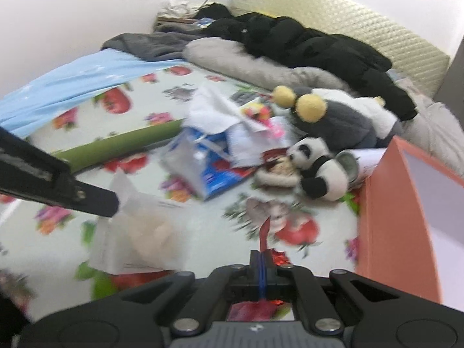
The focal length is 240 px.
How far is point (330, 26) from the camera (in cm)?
145.5
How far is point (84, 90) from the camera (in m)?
0.409
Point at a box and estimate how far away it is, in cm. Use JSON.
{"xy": [404, 242], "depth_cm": 19.6}
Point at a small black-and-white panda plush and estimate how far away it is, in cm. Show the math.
Position in the image: (325, 178)
Endpoints: (298, 142), (337, 199)
Apparent size = sqrt((337 - 298)**2 + (199 - 142)**2) = 69 px
Physical size ~ 10.5 cm
Depth = focal length * physical size / apparent size = 240 * 10.5 / 69 = 36.5 cm
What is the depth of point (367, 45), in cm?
79.1
